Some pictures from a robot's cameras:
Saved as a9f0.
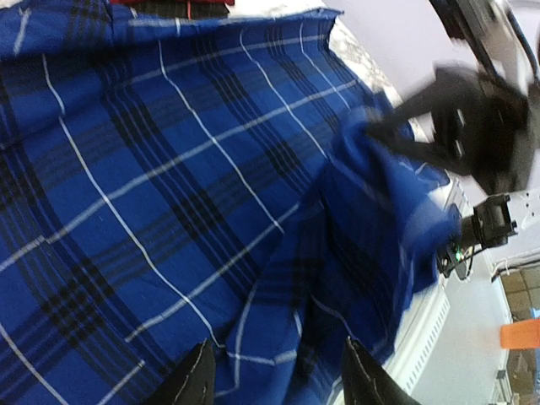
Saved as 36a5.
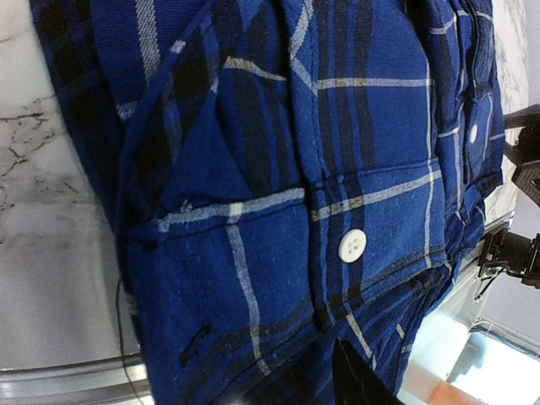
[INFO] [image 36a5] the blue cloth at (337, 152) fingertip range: 2.9in
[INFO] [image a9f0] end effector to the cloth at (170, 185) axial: 6.5in
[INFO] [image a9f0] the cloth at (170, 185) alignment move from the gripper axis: left by 3.8in, up by 0.2in
